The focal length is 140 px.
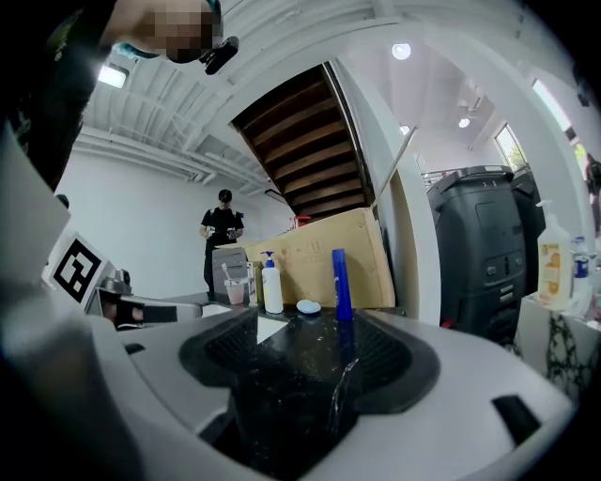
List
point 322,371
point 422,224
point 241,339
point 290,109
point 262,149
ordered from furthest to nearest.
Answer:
point 262,149 → point 290,109 → point 422,224 → point 322,371 → point 241,339

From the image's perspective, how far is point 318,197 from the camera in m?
2.306

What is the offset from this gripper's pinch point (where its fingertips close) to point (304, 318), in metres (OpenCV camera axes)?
(0.014, 0.166, 0.263)

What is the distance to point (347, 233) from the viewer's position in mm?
373

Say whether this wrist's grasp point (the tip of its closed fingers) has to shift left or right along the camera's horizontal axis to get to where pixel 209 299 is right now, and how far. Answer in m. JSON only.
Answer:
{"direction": "left", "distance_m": 0.480}

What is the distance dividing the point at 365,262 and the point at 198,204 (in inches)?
115.80

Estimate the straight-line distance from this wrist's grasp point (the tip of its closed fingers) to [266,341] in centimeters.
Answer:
23.5

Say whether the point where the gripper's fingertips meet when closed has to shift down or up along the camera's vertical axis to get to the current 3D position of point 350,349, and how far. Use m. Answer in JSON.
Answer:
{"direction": "down", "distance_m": 0.138}

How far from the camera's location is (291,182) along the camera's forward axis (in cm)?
224.8

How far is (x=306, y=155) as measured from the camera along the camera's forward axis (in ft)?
6.076

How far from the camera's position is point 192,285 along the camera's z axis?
1.988 meters

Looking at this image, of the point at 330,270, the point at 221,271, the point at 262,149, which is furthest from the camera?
the point at 262,149

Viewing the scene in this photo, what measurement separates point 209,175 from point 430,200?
2.989 metres

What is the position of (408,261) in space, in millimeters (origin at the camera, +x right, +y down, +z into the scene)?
(522, 106, 595)

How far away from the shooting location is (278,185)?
87.09 inches

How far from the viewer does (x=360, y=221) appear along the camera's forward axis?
0.354 meters

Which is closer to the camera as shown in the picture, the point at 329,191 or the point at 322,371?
the point at 322,371

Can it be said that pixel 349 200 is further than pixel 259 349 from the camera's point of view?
Yes

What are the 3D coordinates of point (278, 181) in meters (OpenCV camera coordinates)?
(-0.384, -0.945, 2.189)

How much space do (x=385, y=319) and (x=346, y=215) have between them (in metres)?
0.328

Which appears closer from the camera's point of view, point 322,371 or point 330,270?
point 322,371

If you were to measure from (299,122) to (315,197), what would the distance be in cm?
117.7

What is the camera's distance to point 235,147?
5.950 feet

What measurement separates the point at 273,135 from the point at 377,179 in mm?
1383

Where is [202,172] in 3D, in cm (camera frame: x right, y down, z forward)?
(-175.3, -119.0, 205.6)

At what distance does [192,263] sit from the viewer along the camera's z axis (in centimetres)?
207.0

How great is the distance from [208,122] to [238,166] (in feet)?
3.374
